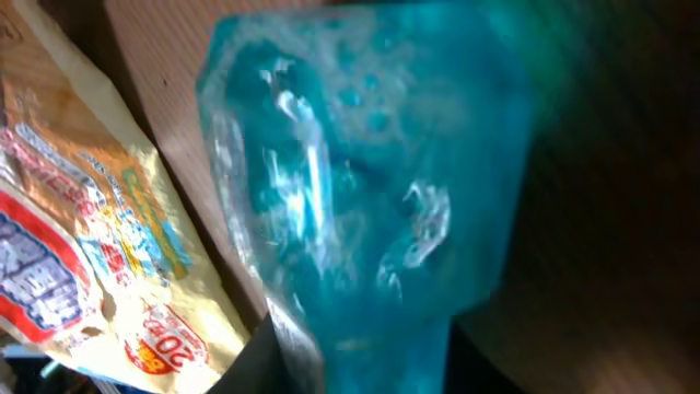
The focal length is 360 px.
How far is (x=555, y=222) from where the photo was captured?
81mm

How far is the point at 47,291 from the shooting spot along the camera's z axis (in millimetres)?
161

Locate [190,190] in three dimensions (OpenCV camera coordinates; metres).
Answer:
(-0.068, -0.002, 0.155)

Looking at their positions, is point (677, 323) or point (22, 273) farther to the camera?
point (22, 273)

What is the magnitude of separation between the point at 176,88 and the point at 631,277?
0.150 m

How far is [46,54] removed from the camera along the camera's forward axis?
0.131 m

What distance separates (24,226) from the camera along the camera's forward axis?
0.150 m

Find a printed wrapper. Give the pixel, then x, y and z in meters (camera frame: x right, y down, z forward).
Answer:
[77, 251], at (-0.121, 0.025, 0.158)

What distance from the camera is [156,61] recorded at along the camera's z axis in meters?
0.132

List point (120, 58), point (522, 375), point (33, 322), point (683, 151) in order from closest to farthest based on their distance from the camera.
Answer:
1. point (683, 151)
2. point (522, 375)
3. point (120, 58)
4. point (33, 322)

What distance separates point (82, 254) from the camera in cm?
15.8

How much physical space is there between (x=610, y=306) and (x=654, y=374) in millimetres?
22

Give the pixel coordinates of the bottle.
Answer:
(361, 186)

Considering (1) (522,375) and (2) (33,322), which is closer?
(1) (522,375)

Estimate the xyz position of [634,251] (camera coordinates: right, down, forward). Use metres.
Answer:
(0.061, 0.012, 0.075)

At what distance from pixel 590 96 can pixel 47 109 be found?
17.4 centimetres

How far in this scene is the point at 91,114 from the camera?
141 millimetres

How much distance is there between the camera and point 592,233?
7.8 centimetres
